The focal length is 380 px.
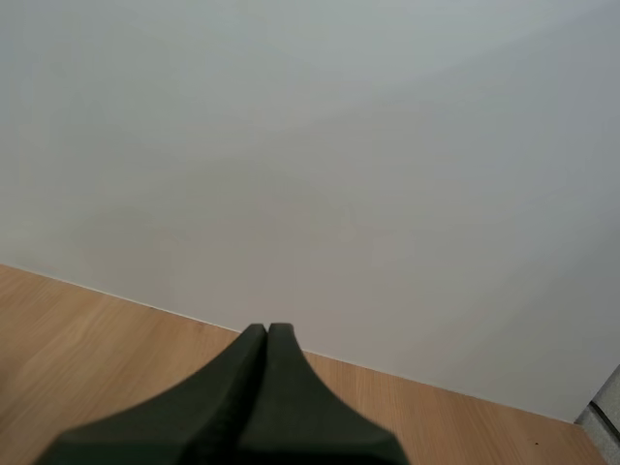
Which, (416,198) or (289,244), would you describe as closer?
(416,198)

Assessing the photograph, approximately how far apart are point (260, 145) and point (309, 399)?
1.176 feet

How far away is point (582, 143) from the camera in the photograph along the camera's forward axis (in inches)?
14.79

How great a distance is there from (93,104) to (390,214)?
0.342 m

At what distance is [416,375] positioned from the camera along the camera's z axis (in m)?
0.503

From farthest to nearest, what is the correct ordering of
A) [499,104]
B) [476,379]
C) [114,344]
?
[476,379]
[114,344]
[499,104]

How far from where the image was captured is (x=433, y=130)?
380mm

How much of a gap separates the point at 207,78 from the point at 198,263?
0.705 ft

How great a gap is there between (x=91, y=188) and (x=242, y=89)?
217 mm

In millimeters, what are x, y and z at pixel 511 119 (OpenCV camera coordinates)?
(198, -117, 371)

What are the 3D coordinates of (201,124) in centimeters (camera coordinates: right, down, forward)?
(-11.8, -11.8, 39.6)

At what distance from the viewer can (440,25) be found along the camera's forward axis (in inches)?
13.55

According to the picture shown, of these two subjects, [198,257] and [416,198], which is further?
[198,257]

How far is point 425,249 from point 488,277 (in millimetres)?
84

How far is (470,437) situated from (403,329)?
14.5 centimetres

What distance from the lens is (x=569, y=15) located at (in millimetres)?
336

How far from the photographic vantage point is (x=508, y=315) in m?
0.457

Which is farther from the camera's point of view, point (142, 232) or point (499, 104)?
point (142, 232)

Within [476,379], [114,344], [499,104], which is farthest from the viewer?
[476,379]

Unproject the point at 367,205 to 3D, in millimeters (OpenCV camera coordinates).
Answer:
(61, -34, 417)

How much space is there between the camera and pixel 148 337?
449 millimetres

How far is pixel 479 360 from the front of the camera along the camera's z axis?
19.13 inches

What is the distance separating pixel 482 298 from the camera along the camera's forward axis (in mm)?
451
